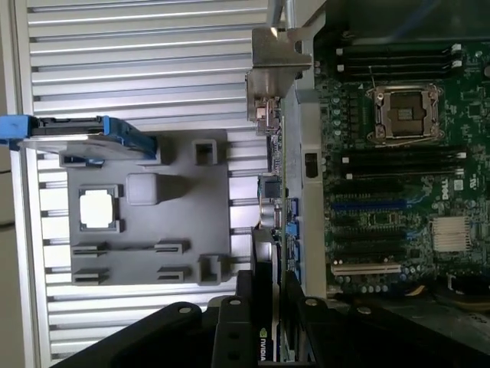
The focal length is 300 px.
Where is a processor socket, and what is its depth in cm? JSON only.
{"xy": [406, 109], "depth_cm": 38.7}
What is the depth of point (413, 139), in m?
0.387
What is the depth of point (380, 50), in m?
0.387
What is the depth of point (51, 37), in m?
0.412
